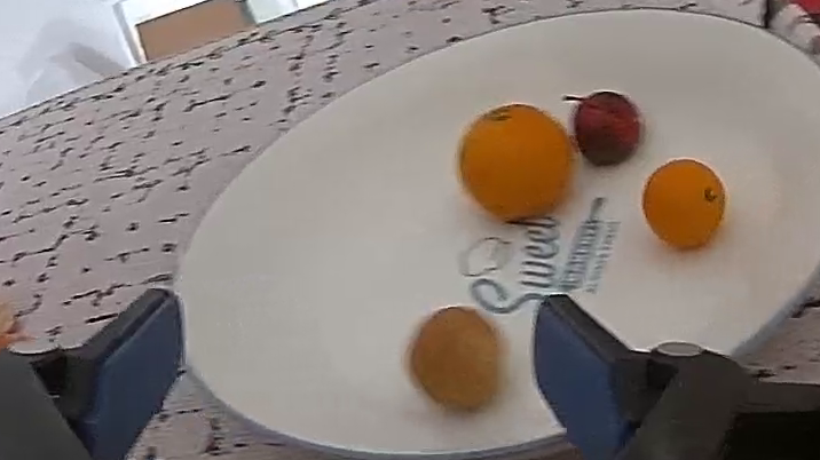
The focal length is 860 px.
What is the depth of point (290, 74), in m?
0.473
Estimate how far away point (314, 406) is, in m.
0.208
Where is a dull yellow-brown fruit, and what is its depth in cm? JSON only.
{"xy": [454, 358], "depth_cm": 20.7}
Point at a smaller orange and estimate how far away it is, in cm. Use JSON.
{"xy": [681, 199], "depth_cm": 22.7}
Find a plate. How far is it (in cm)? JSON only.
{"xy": [329, 172], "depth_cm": 31.4}
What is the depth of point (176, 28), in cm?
185.2
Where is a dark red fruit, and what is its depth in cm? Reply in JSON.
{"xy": [607, 125], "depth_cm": 27.8}
